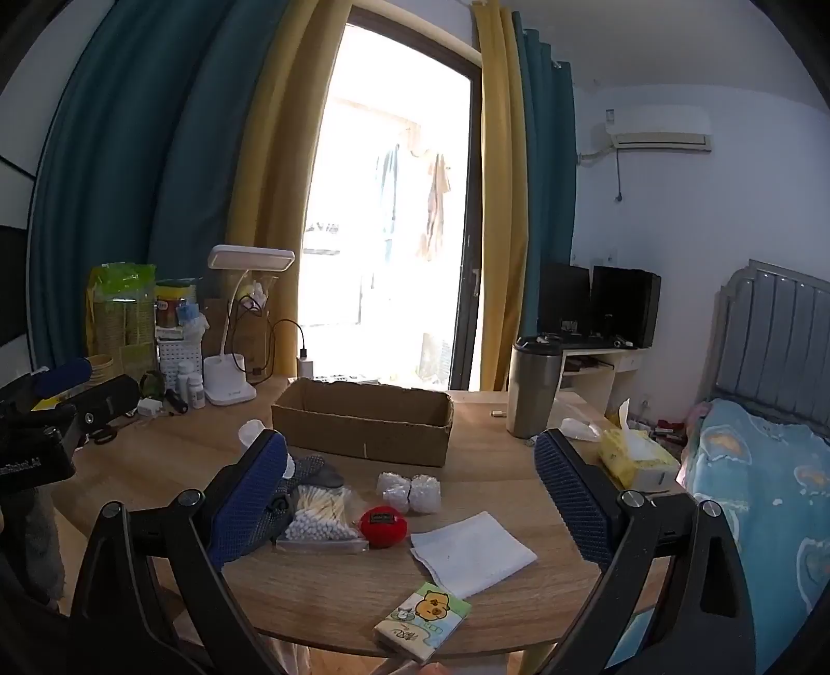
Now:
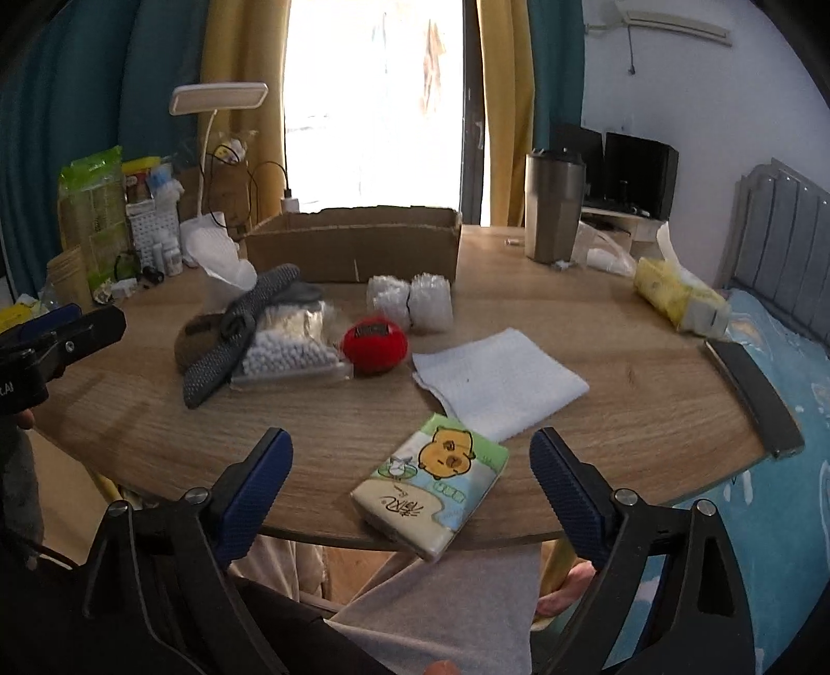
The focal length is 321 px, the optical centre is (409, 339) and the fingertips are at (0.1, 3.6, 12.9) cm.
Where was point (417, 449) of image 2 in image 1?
[414, 604]
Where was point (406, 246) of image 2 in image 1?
[407, 438]
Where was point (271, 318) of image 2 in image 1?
[306, 499]
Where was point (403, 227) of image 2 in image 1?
[406, 424]
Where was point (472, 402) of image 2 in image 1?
[450, 572]
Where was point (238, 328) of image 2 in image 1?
[281, 504]
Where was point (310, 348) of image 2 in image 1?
[337, 528]
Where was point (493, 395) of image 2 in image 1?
[465, 567]
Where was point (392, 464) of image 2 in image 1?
[399, 612]
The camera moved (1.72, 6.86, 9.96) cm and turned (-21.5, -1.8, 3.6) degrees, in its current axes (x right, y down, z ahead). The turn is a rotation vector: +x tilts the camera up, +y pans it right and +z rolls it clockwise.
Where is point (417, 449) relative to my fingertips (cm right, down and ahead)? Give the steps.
Same point in image 1: (414, 604)
Lens distortion: too large to triangulate
Estimated depth ≈ 14.2 cm
Right of the camera ≈ 0.4 cm
Down from the camera ≈ 5.1 cm
From the fingertips = (right, down, depth) − fingertips = (0.4, 5.1, 14.2) − (0.1, 3.6, 12.9) = (0.3, 1.5, 1.3) cm
Between the fingers? maybe
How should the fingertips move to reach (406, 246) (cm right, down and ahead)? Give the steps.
Same point in image 1: (407, 438)
Lens distortion: too large to triangulate
Estimated depth ≈ 32.8 cm
Right of the camera ≈ -0.4 cm
Down from the camera ≈ -9.9 cm
From the fingertips = (right, down, depth) − fingertips = (-0.4, -9.9, 32.8) − (0.1, 3.6, 12.9) = (-0.5, -13.5, 19.9) cm
Between the fingers? no
